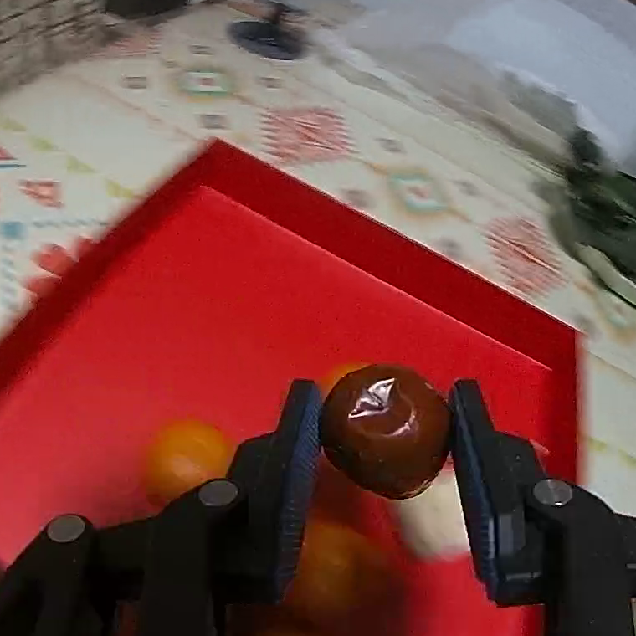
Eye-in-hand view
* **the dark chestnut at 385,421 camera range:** 0.106 m
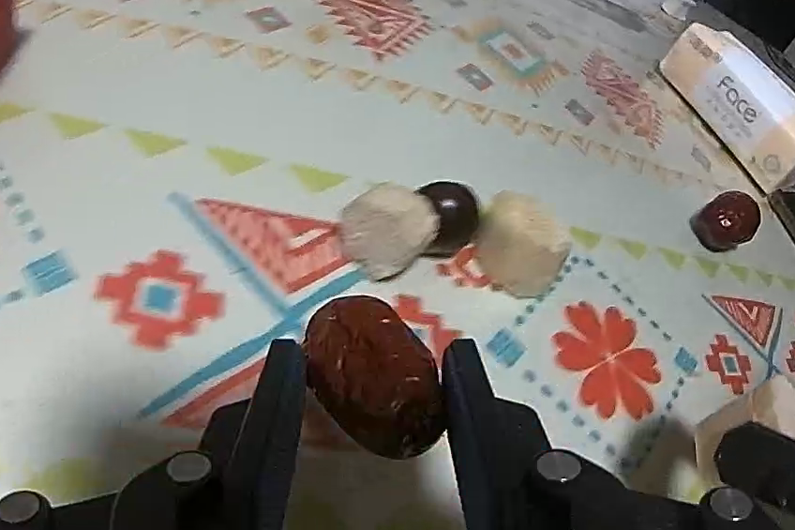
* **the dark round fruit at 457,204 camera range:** 0.194 m
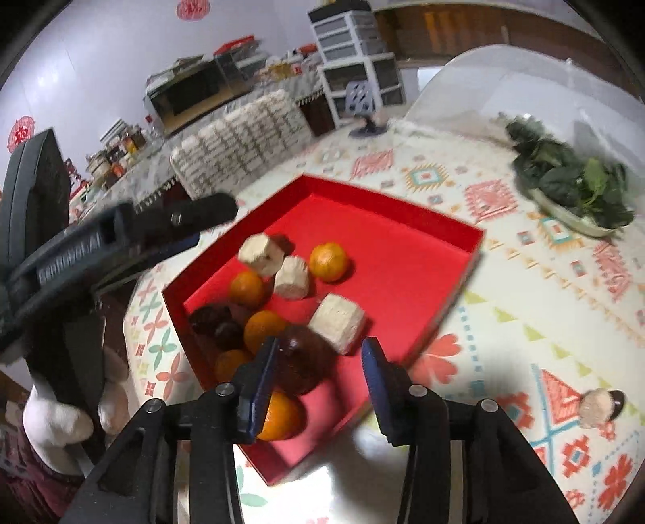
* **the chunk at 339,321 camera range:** 0.160 m
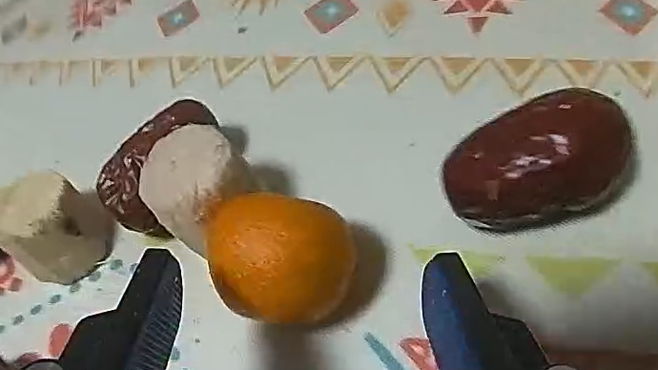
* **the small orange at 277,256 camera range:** 0.127 m
